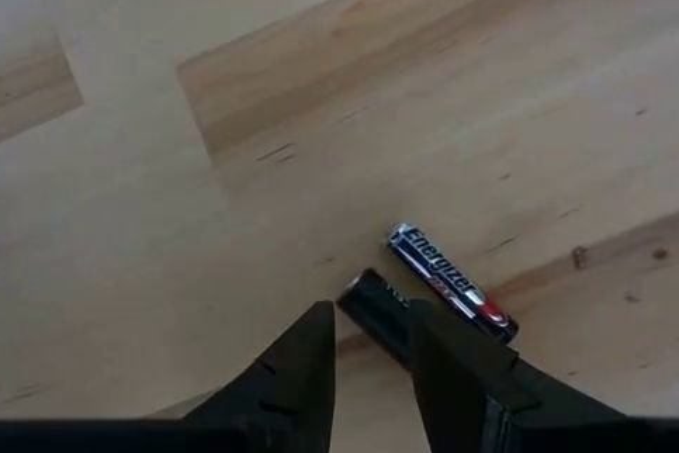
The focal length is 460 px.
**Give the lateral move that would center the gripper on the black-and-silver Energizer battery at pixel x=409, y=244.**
Close to 1.3 cm right.

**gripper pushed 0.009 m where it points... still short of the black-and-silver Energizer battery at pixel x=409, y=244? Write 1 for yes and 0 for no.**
1

